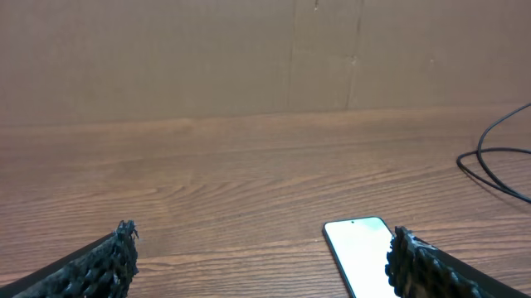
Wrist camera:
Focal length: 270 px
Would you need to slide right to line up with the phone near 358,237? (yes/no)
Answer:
Yes.
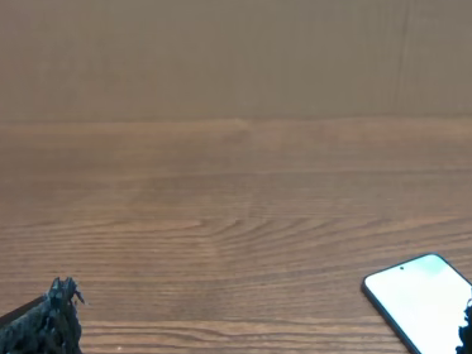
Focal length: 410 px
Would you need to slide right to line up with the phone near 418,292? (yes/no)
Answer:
Yes.
